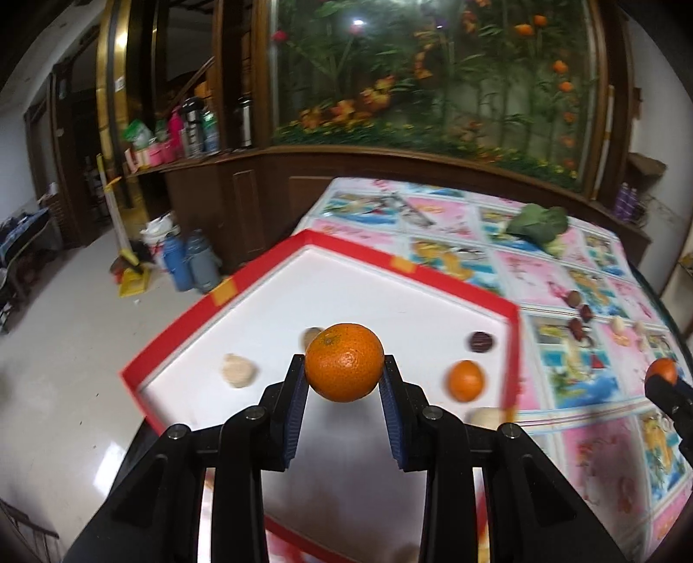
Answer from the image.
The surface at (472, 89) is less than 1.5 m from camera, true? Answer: yes
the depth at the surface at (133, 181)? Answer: 1.234 m
